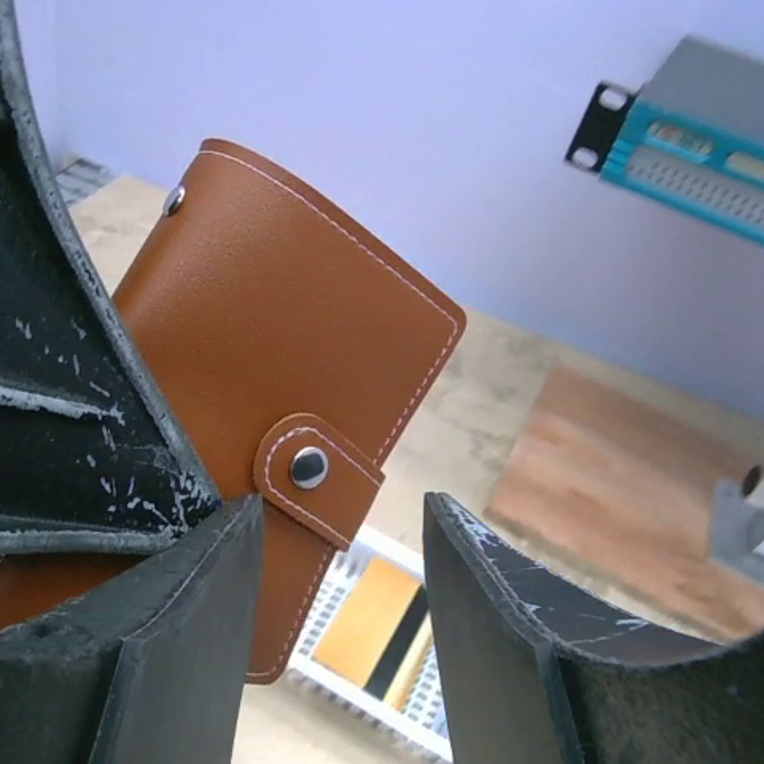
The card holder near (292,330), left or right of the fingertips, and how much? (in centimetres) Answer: 0.9 to the left
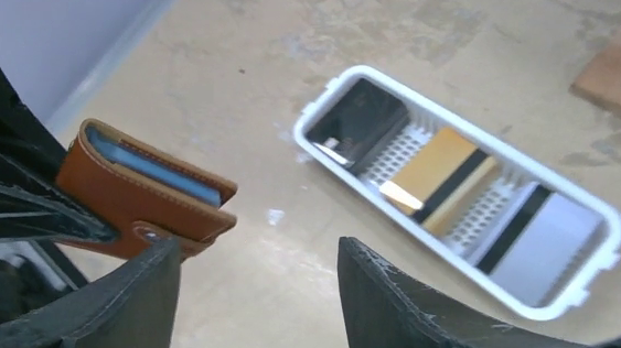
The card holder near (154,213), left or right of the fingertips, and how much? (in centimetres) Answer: 4.7 to the left
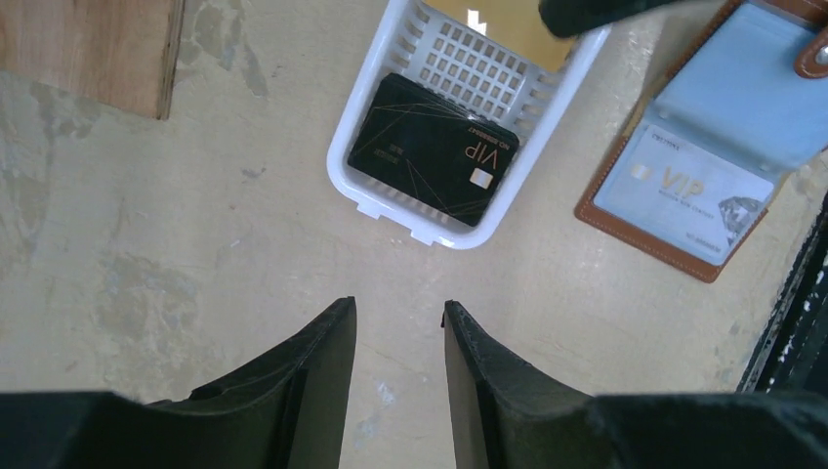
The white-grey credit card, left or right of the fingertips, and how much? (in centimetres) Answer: 16.7 to the right
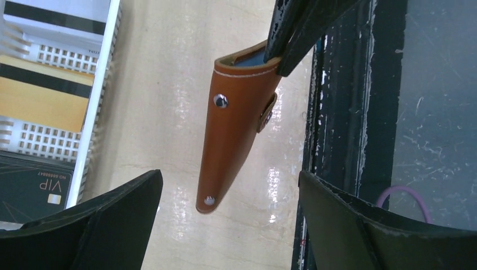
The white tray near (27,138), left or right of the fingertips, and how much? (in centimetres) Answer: 22.0 to the left
